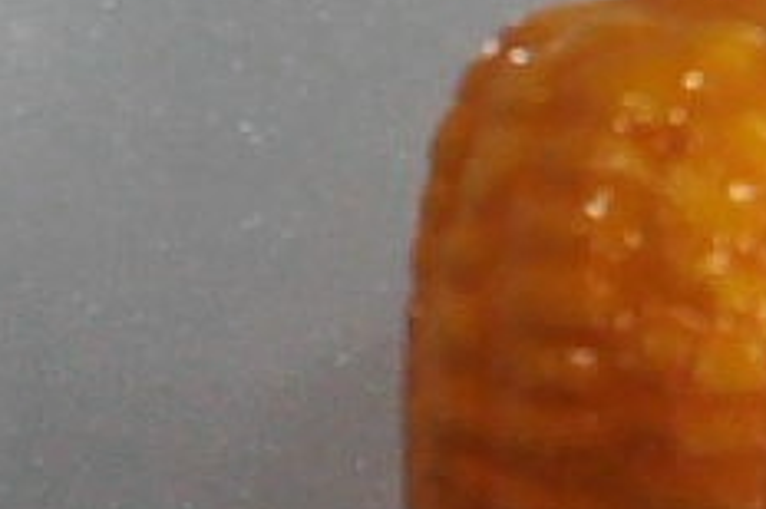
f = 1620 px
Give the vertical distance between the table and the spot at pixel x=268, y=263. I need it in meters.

It's 0.000 m up.

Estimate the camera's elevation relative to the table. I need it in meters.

The camera is at 0.150 m.

